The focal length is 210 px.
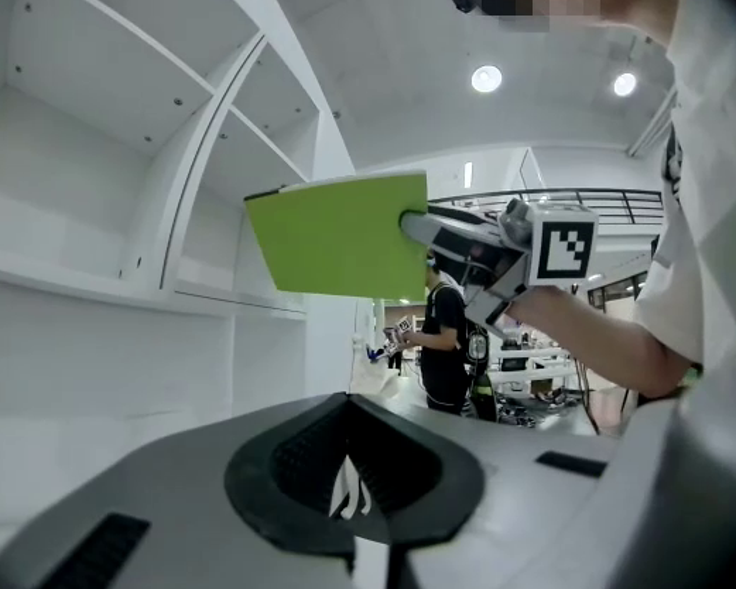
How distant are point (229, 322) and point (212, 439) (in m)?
0.55

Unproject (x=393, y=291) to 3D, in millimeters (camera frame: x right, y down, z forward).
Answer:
(35, -4, 294)

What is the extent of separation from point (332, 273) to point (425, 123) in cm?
552.4

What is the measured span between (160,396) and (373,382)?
1257 mm

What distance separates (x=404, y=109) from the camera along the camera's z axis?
12.480ft

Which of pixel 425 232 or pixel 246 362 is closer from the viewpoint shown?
pixel 425 232

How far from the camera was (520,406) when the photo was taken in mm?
2490

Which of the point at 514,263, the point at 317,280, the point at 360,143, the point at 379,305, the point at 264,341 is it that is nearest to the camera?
the point at 514,263

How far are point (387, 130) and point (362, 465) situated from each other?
18.864 feet

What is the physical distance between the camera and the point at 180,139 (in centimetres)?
20.7

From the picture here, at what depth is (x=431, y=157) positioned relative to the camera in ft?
15.18

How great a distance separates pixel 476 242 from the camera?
192mm

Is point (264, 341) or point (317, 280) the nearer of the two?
point (317, 280)

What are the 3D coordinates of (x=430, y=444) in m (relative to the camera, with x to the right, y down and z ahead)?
(0.022, 0.050, 0.063)

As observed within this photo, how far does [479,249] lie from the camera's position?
19.5cm

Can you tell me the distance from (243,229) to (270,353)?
0.35 meters

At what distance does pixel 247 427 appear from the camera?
0.07 m

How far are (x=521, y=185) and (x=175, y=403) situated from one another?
22.653 ft

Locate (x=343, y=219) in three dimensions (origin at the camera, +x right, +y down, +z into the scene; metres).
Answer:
(-0.028, -0.091, 0.248)

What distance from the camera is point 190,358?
1.272 ft

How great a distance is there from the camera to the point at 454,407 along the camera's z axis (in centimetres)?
115.8

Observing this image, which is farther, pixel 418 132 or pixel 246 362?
pixel 418 132

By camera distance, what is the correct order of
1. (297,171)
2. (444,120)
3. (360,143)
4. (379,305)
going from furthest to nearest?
(360,143) → (444,120) → (379,305) → (297,171)
